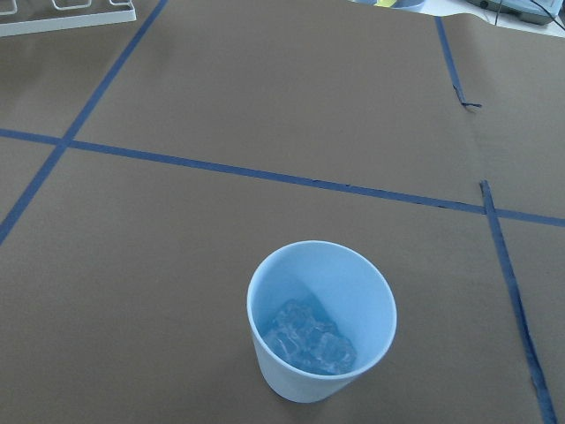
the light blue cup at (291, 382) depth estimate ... 214 millimeters
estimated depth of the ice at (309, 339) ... 255 millimeters
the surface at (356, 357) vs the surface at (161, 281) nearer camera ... The surface at (356, 357)
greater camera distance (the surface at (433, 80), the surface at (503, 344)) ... The surface at (433, 80)
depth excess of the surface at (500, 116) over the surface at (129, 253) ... 169 millimeters
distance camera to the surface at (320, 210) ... 364 millimeters
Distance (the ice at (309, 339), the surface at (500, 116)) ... 387 millimeters
